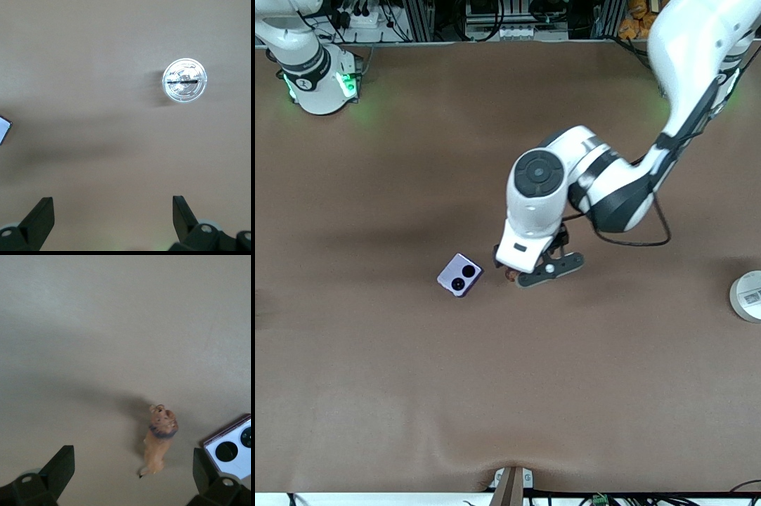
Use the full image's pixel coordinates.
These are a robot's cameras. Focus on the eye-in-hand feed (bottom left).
Question: Am I closer to the lion statue at <158, 440> or to the phone at <242, 445>? Answer in a sentence.
Answer: It's the lion statue.

